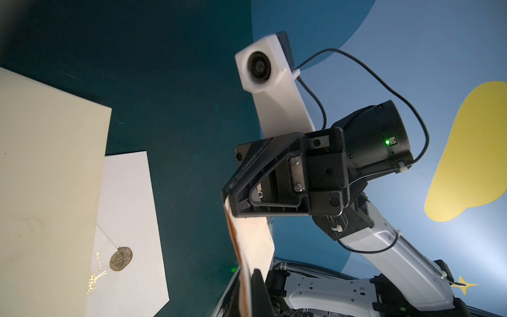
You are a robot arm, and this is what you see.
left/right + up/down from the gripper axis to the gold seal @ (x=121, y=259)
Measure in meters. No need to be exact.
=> 0.15 left / 0.09 down
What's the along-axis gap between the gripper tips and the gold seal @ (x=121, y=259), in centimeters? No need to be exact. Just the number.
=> 8
